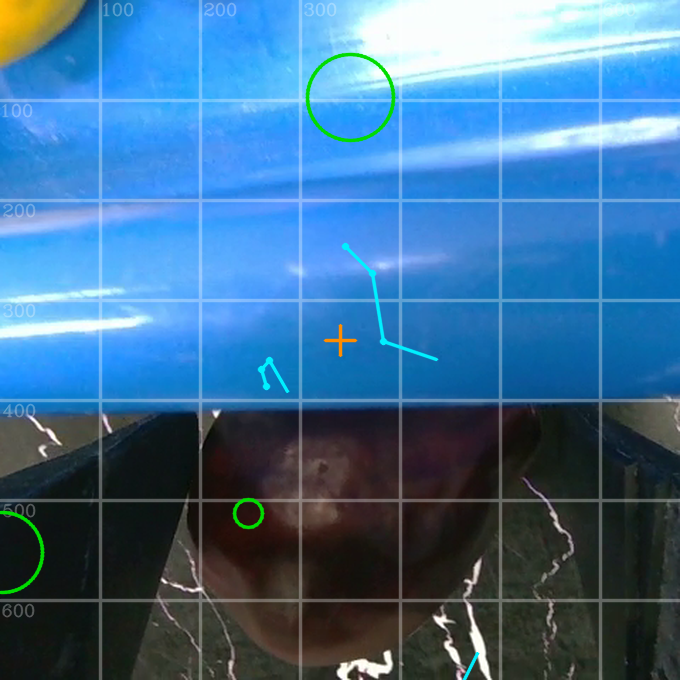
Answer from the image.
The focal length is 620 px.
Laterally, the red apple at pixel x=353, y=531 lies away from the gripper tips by 0.3 centimeters left.
